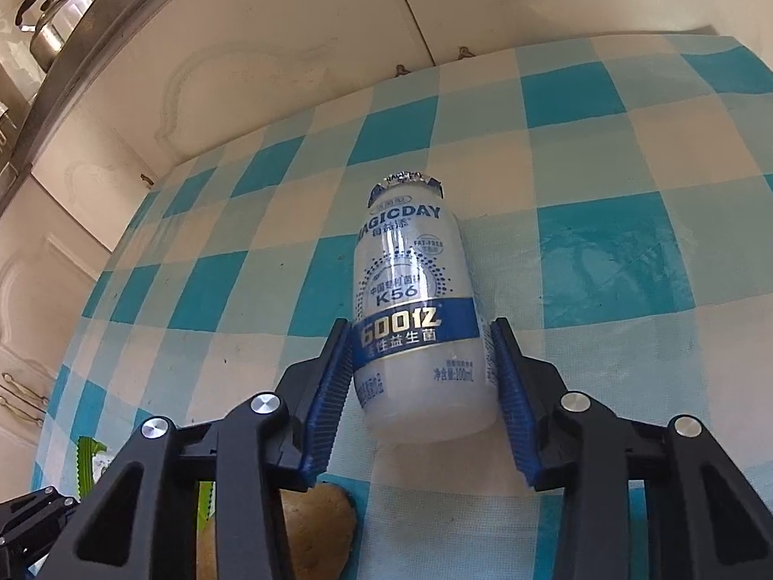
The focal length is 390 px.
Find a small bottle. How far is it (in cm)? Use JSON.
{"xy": [415, 300], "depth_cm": 10.4}
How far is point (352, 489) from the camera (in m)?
0.111
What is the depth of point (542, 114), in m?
0.201
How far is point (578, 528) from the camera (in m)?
0.043
